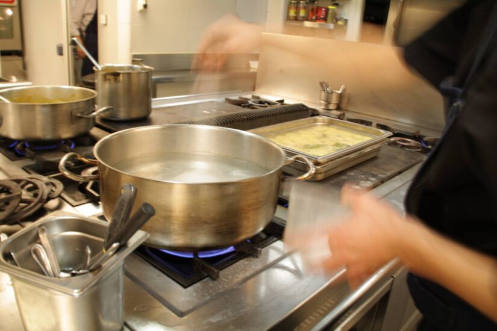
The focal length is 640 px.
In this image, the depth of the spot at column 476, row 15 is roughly 5.1 ft.
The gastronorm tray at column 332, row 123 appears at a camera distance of 7.4 ft.
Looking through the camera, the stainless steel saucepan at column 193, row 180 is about 5.0 ft away.
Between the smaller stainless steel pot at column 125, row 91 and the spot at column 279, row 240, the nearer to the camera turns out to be the spot at column 279, row 240.
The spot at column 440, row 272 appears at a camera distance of 4.2 ft.
